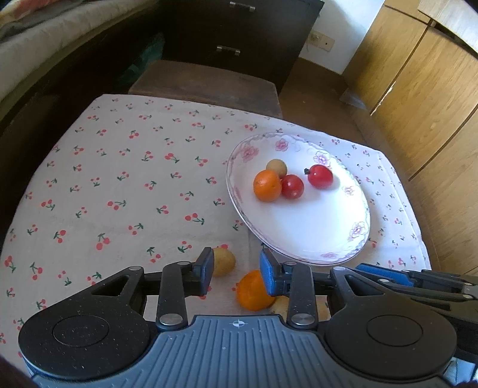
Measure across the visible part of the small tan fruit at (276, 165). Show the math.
Actual span ≈ 2.6 cm
Edges: (269, 161), (287, 172)
Span in the image = √((287 − 269)² + (172 − 161)²) = 21 px
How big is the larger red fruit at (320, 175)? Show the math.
Actual span ≈ 3.2 cm
Edges: (320, 164), (320, 189)
Span in the image = 189 − 164 = 25 px
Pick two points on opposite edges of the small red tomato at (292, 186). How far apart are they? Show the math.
Actual span ≈ 3.0 cm
Edges: (292, 174), (292, 200)
Span in the image = 200 − 174 = 26 px
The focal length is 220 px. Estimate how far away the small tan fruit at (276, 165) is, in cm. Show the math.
Depth = focal length × actual span ÷ span in the image = 220 × 2.6 ÷ 21 = 27.2 cm
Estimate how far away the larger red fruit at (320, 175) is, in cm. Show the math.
Depth = focal length × actual span ÷ span in the image = 220 × 3.2 ÷ 25 = 28.2 cm
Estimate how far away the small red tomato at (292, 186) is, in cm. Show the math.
Depth = focal length × actual span ÷ span in the image = 220 × 3.0 ÷ 26 = 25.4 cm
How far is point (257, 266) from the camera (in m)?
0.213
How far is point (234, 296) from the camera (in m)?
0.190
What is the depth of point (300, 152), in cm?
30.5
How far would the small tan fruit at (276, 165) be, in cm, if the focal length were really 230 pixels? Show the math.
Depth = focal length × actual span ÷ span in the image = 230 × 2.6 ÷ 21 = 28.5 cm
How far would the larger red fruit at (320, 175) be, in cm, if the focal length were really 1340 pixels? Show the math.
Depth = focal length × actual span ÷ span in the image = 1340 × 3.2 ÷ 25 = 171.5 cm
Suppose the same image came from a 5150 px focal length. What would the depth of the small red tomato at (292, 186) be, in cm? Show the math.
Depth = focal length × actual span ÷ span in the image = 5150 × 3.0 ÷ 26 = 594.2 cm
